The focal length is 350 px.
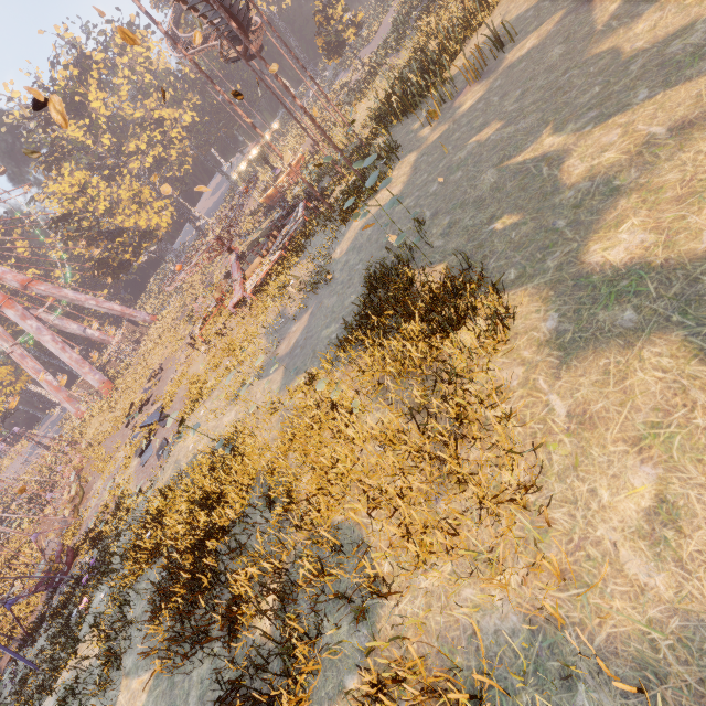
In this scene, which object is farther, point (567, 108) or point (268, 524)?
point (567, 108)

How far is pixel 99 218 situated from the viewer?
46312mm

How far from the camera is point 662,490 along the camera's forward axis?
325 cm

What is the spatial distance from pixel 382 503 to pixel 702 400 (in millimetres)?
3917

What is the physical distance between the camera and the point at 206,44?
103 feet

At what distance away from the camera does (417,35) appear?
86.0 ft

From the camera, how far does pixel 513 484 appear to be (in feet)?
13.8

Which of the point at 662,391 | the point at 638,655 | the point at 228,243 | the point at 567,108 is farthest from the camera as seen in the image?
the point at 228,243

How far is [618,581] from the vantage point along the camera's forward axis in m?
3.14

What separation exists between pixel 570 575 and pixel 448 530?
140cm

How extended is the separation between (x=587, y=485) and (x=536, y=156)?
704 centimetres

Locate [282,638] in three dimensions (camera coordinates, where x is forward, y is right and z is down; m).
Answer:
(5.28, -1.05, 4.26)

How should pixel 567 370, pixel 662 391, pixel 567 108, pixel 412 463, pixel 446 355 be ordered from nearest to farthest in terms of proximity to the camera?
1. pixel 662 391
2. pixel 567 370
3. pixel 412 463
4. pixel 446 355
5. pixel 567 108

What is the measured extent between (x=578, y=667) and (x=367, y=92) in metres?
38.7

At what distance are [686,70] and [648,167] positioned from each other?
2.31 metres

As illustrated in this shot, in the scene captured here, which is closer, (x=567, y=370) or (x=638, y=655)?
(x=638, y=655)

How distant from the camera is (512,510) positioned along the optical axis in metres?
3.72

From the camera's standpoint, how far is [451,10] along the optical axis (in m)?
22.5

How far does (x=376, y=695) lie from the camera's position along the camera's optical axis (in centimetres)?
386

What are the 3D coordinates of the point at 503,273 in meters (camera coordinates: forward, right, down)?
(5.99, 2.55, -1.36)

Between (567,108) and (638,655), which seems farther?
(567,108)

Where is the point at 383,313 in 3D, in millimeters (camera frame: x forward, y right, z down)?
(8016, 689, -889)

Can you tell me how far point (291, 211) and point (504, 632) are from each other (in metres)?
29.3
